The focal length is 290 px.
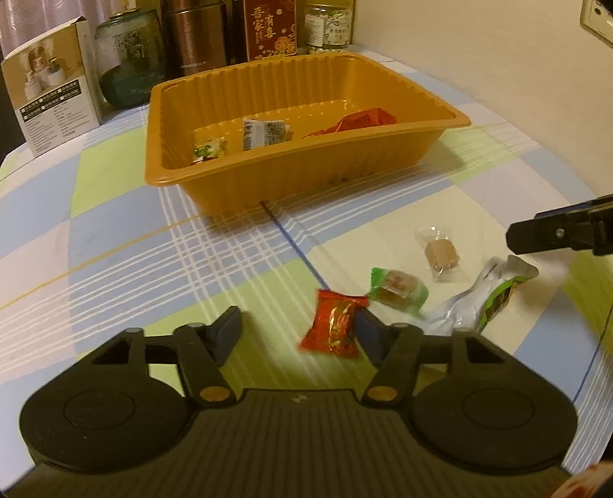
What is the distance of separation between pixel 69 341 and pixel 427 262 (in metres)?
0.27

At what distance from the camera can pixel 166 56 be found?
0.37 m

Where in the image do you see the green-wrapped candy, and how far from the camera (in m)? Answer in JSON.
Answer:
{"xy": [399, 289], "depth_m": 0.163}

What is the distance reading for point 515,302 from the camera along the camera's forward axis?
169 mm

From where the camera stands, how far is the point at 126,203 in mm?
230

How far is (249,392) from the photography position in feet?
0.20

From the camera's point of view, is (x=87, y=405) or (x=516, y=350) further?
(x=516, y=350)

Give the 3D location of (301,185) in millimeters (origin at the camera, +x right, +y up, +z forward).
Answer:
(1, 46, 226)

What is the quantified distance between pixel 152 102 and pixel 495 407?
1.041 feet

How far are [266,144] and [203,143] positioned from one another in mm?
70

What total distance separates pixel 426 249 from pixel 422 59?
0.52 m

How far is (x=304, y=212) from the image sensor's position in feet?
0.73

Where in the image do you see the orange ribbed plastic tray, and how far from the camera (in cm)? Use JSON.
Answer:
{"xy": [307, 180], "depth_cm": 22.2}

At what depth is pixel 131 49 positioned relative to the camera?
11.88 inches

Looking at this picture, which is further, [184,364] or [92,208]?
[92,208]

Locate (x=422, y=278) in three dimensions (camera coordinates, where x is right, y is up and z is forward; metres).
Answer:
(0.086, -0.025, 0.186)

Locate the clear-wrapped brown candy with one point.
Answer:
[441,254]

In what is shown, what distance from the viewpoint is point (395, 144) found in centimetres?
21.5

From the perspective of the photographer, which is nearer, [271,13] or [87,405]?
[87,405]

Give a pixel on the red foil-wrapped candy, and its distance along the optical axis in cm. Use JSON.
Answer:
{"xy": [335, 324], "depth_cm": 14.8}

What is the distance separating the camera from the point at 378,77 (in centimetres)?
29.8
